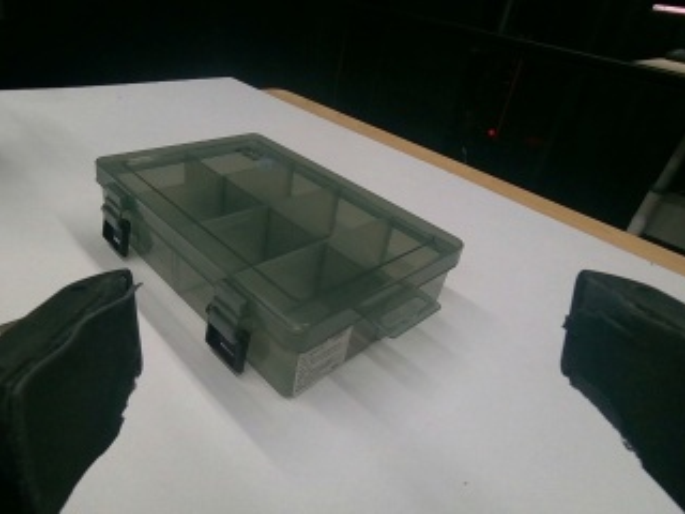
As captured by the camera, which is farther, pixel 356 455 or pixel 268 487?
pixel 356 455

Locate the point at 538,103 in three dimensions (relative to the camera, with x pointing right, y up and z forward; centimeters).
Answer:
(67.9, 53.4, 166.4)

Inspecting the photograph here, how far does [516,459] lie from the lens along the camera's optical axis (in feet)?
0.695

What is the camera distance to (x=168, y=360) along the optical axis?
0.219 meters

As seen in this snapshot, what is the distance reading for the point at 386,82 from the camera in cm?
187.7

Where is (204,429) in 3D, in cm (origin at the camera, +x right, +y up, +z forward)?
(-5.8, -7.2, 19.2)

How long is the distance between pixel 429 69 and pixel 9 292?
1799 mm

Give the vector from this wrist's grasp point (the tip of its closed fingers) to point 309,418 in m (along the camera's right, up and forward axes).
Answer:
(-0.016, -0.066, 0.095)

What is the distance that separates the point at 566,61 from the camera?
4.384 feet

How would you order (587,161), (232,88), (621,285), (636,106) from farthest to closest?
(587,161), (636,106), (232,88), (621,285)

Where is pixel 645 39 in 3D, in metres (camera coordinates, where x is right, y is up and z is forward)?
(0.939, 0.677, 1.504)

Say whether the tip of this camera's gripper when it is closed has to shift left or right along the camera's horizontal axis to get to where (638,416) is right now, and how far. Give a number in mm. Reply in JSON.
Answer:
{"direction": "right", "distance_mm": 46}

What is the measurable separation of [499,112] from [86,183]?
1.679 metres

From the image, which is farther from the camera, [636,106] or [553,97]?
[553,97]

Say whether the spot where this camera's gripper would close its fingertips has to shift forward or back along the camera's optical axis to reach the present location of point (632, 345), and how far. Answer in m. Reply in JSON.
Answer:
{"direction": "back", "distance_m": 0.035}

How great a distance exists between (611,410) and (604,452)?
17.4 cm

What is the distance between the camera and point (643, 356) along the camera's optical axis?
7.6 centimetres

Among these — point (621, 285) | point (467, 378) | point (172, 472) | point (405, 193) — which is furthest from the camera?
point (405, 193)

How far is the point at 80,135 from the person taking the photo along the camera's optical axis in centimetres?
42.6

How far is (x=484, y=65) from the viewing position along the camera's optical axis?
1.739 m

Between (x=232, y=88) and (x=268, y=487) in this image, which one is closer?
(x=268, y=487)

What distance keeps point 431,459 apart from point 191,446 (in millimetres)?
101

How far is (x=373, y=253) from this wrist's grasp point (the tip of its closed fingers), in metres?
0.191

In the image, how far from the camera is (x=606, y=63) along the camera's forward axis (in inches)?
50.31

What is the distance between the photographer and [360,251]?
0.947 feet

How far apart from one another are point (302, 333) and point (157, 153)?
0.197 metres

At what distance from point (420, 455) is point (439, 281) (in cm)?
10.8
